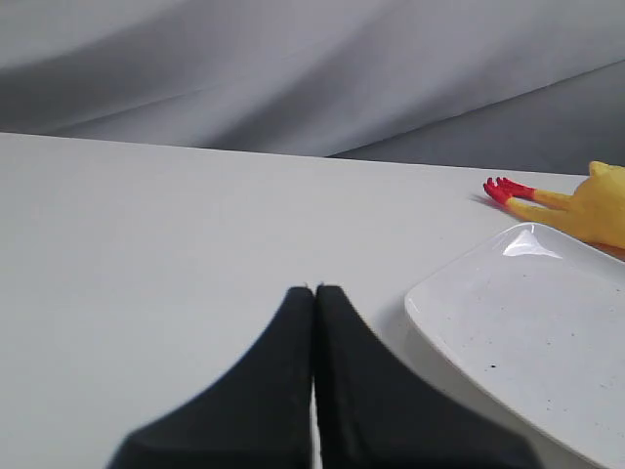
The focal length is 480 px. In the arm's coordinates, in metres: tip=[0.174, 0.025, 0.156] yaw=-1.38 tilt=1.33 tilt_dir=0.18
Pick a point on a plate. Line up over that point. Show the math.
Plate: pixel (523, 313)
Going straight down, the gripper lands: below the image
Offset right in the image ≈ 0.189 m
Offset up in the image ≈ 0.208 m
Image right, in the arm's axes = (cos(yaw), sin(yaw)) = (cos(-1.38), sin(-1.38)) = (0.190, -0.982)
Image up, in the arm's axes = (-sin(yaw), cos(yaw)) = (0.982, 0.190)
Move = offset right × image right + offset up × image up = 0.189 × (0.190, -0.982) + 0.208 × (0.982, 0.190) = (0.240, -0.146) m
Target = tip + move = (0.174, 0.025) + (0.240, -0.146) = (0.414, -0.121) m
Length of the move = √(0.240² + (-0.146)²) = 0.281 m
Already lined up (within 0.02 m)? 0.281 ≥ 0.02, so no
